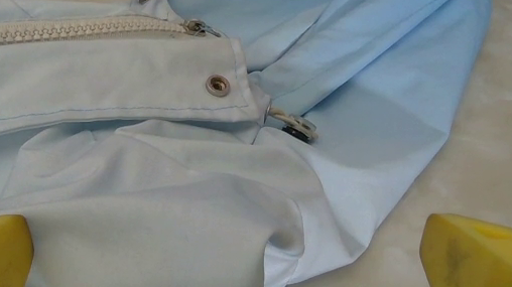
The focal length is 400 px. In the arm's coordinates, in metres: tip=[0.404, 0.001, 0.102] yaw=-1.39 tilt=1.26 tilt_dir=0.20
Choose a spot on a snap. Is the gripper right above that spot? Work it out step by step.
Snap: at (218, 85)
Where the gripper would land: (227, 238)
Error right in the picture ≈ -0.005 m
Error up in the picture ≈ 0.082 m
Picture right, in the arm's axes = (cos(yaw), sin(yaw)) = (cos(-1.39), sin(-1.39)) = (0.180, -0.984)
Picture up, in the arm's axes = (-sin(yaw), cos(yaw)) = (0.984, 0.180)
Move = error right × picture right + error up × picture up = -0.005 × (0.180, -0.984) + 0.082 × (0.984, 0.180) = (0.080, 0.020) m
Goal = tip + move = (0.404, 0.001) + (0.080, 0.020) = (0.484, 0.021) m
Distance to move = √(0.080² + 0.020²) = 0.082 m
Lined up (within 0.02 m)? 0.082 ≥ 0.02, so no
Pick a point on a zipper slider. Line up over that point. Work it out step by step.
Zipper slider: at (197, 26)
Where the gripper would land: (227, 238)
Error right in the picture ≈ -0.016 m
Error up in the picture ≈ 0.123 m
Picture right, in the arm's axes = (cos(yaw), sin(yaw)) = (cos(-1.39), sin(-1.39)) = (0.180, -0.984)
Picture up, in the arm's axes = (-sin(yaw), cos(yaw)) = (0.984, 0.180)
Move = error right × picture right + error up × picture up = -0.016 × (0.180, -0.984) + 0.123 × (0.984, 0.180) = (0.118, 0.038) m
Goal = tip + move = (0.404, 0.001) + (0.118, 0.038) = (0.522, 0.039) m
Distance to move = √(0.118² + 0.038²) = 0.124 m
Lined up before moving (within 0.02 m)? 0.124 ≥ 0.02, so no
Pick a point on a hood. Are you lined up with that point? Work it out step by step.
Hood: at (387, 11)
Where the gripper would land: (227, 238)
Error right in the picture ≈ 0.094 m
Error up in the picture ≈ 0.158 m
Picture right, in the arm's axes = (cos(yaw), sin(yaw)) = (cos(-1.39), sin(-1.39)) = (0.180, -0.984)
Picture up, in the arm's axes = (-sin(yaw), cos(yaw)) = (0.984, 0.180)
Move = error right × picture right + error up × picture up = 0.094 × (0.180, -0.984) + 0.158 × (0.984, 0.180) = (0.172, -0.064) m
Goal = tip + move = (0.404, 0.001) + (0.172, -0.064) = (0.576, -0.063) m
Distance to move = √(0.172² + (-0.064)²) = 0.184 m
Lined up (within 0.02 m)? 0.184 ≥ 0.02, so no
